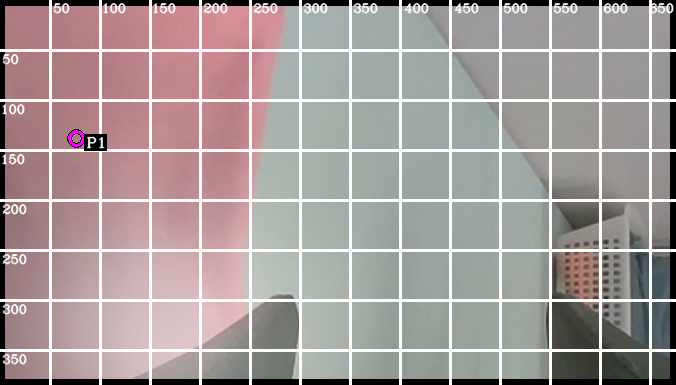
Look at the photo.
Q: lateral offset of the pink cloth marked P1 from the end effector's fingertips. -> left 8.7 cm
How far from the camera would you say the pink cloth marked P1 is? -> 15.4 cm
